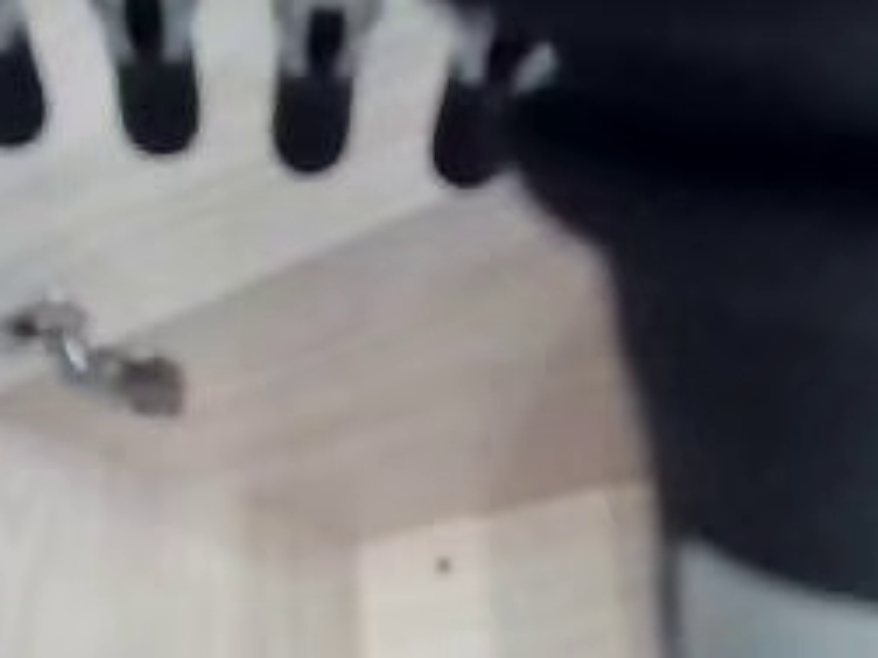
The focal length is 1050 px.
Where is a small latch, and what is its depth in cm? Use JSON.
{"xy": [145, 383], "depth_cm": 50.4}
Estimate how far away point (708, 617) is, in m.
0.089
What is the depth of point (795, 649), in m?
0.084
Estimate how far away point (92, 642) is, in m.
0.575
